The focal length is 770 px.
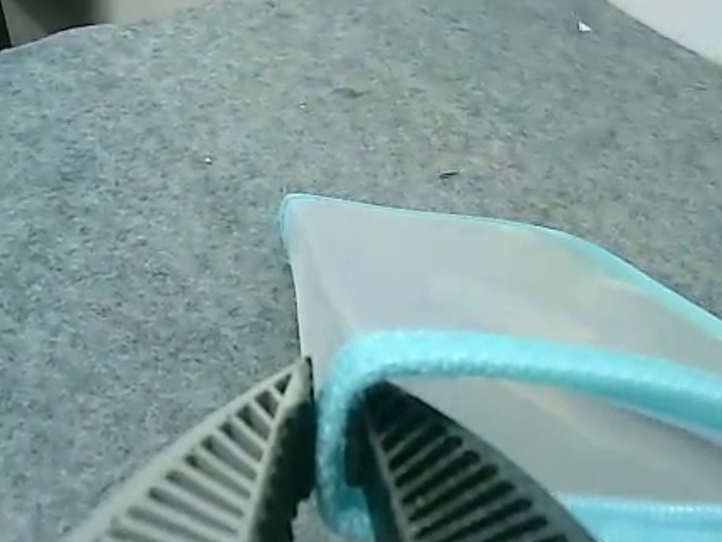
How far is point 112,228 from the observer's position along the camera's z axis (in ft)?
0.942

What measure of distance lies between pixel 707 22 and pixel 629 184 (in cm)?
14.7

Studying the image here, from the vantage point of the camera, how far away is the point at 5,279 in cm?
26.8

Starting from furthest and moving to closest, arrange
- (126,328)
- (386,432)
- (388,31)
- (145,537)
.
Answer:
(388,31) → (126,328) → (386,432) → (145,537)

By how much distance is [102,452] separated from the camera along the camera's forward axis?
231 millimetres

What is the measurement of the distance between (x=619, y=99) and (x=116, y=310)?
252mm

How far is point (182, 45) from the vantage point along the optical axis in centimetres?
36.3

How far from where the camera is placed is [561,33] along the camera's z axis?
0.402m

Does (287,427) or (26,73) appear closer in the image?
(287,427)

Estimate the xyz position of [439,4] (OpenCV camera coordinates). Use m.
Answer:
(0.042, -0.143, 0.407)

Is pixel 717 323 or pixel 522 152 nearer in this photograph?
pixel 717 323

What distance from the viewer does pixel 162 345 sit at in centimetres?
25.6

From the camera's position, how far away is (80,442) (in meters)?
0.233

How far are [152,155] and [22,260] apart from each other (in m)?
0.067

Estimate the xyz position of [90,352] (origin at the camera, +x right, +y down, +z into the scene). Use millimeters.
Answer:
(-86, 26, 252)

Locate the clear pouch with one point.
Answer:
(544, 299)

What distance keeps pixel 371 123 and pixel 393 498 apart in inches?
10.19

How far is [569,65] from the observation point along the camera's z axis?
1.258ft
